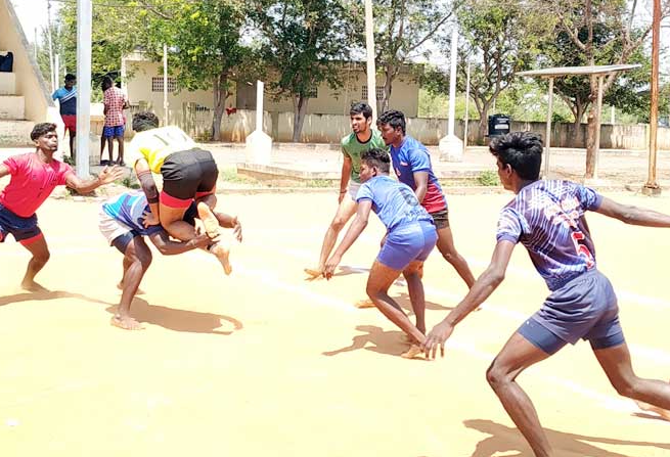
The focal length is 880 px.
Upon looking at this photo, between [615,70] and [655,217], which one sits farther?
[615,70]

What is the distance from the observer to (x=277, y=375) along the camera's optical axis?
6004 mm

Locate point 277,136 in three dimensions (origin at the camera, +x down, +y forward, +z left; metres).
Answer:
(-4.33, 41.45, 2.69)

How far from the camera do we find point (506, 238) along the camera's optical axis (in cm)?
416

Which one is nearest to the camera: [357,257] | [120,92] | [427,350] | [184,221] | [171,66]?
[427,350]

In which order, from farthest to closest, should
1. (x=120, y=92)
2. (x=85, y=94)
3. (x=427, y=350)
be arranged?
(x=120, y=92), (x=85, y=94), (x=427, y=350)

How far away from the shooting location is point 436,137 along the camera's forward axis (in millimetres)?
44352

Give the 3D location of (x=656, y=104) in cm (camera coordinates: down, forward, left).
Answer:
(-274, 1929, -711)

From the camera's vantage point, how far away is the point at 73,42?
5788cm

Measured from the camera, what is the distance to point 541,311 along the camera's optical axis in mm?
4289

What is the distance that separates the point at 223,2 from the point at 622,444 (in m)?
33.1

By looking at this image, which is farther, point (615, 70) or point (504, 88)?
point (504, 88)

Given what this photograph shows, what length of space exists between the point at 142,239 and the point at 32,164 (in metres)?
1.16

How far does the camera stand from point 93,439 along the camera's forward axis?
4765mm

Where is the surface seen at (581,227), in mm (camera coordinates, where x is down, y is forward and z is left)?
(-5, 4369, -1233)

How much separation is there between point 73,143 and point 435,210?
11989 mm

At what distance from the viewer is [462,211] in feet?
49.7

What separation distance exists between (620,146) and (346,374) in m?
44.1

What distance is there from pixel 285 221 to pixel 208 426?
334 inches

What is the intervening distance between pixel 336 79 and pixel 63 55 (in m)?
21.1

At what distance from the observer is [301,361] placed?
6.41 meters

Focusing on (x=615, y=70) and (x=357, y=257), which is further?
(x=615, y=70)

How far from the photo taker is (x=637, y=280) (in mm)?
9716
